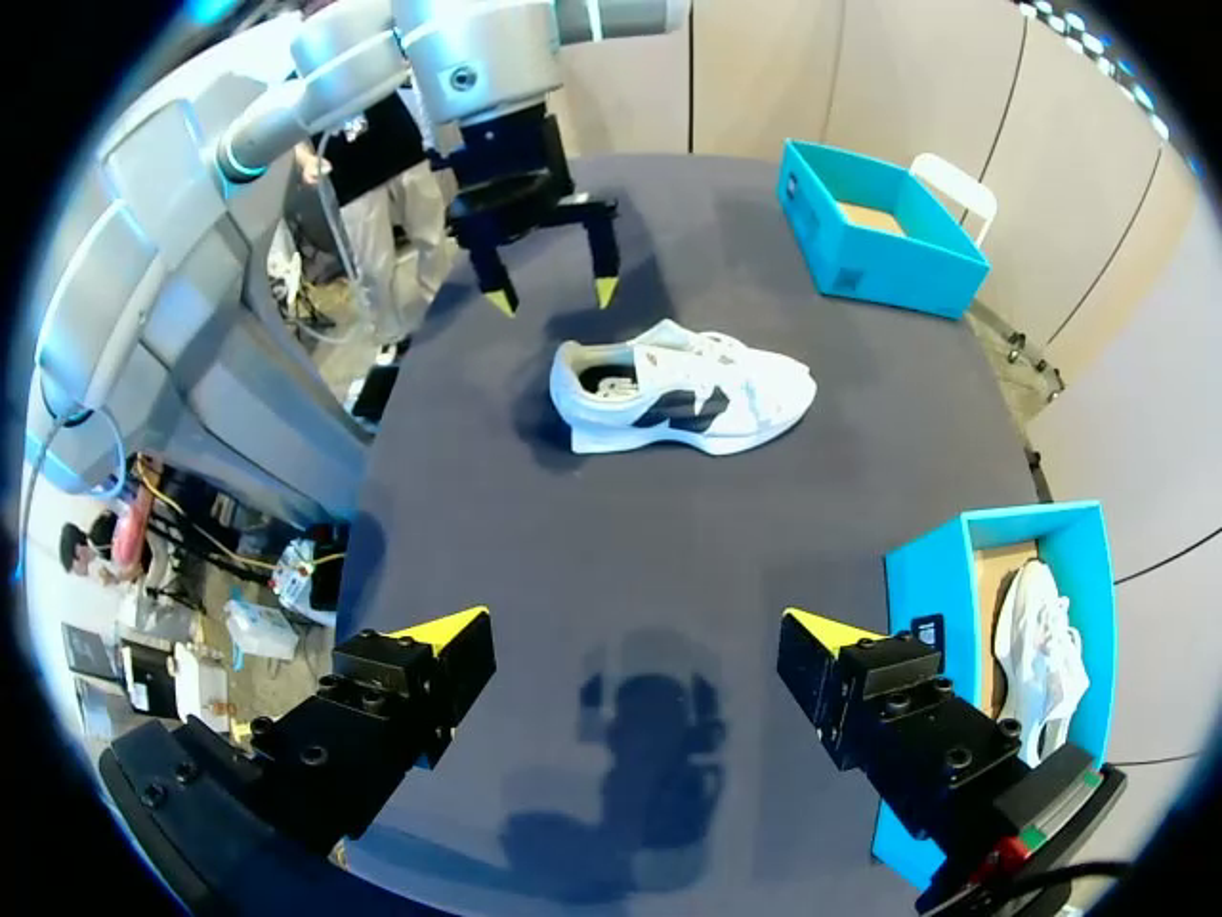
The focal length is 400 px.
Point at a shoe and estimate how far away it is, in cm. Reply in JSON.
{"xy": [718, 396], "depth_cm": 39.3}
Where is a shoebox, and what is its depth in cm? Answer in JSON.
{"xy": [881, 239], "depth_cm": 42.6}
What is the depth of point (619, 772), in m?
0.306
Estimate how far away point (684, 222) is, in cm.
63.6
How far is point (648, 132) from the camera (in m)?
1.354
